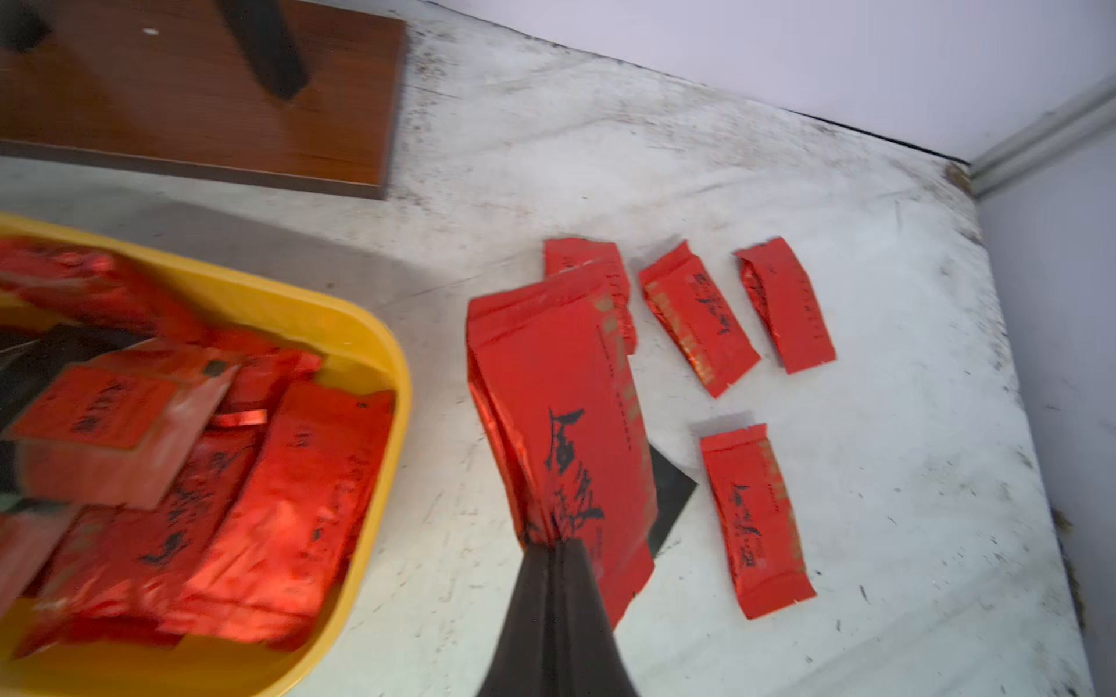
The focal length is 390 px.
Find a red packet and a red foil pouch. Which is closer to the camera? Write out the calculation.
Red packet: pixel (746, 480), depth ≈ 26.6 cm
Red foil pouch: pixel (687, 303), depth ≈ 29.6 cm
Depths: 26.6 < 29.6
Answer: red packet
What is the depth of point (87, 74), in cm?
25.5
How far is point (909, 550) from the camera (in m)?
0.290
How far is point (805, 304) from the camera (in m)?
0.318
